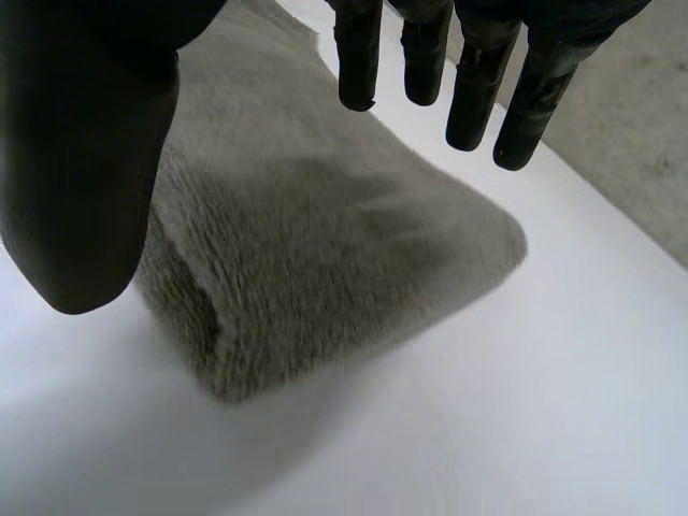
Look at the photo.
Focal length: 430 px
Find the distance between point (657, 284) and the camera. 48 centimeters
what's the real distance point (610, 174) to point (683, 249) 13 centimeters
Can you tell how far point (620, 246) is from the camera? 50 centimeters
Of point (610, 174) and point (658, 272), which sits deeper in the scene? Point (610, 174)
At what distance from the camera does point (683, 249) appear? 55 centimeters
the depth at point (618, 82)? 56 centimeters
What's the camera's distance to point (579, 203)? 53 centimeters
